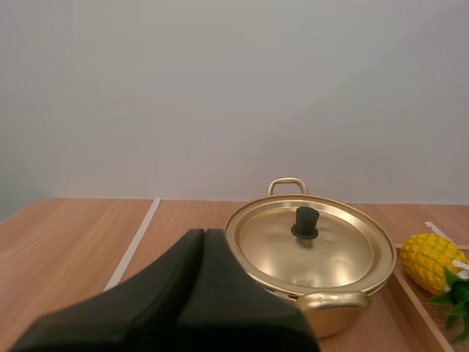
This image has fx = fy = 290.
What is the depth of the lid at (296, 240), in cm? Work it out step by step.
Physical span: about 16.8 cm
Endpoints: (238, 210), (382, 284)
Span in pixels = sqrt((382 - 238)^2 + (284 - 210)^2) = 162 px
Depth = focal length * physical span / span in pixels = 290 * 16.8 / 162 = 30.1 cm
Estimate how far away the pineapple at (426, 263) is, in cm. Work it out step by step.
Physical span: about 5.5 cm
Endpoints: (414, 280), (446, 239)
Span in pixels = sqrt((446 - 414)^2 + (280 - 239)^2) = 52 px
Depth = focal length * physical span / span in pixels = 290 * 5.5 / 52 = 30.7 cm
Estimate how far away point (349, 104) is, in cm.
44.0
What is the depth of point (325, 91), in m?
0.432
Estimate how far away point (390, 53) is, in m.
0.409
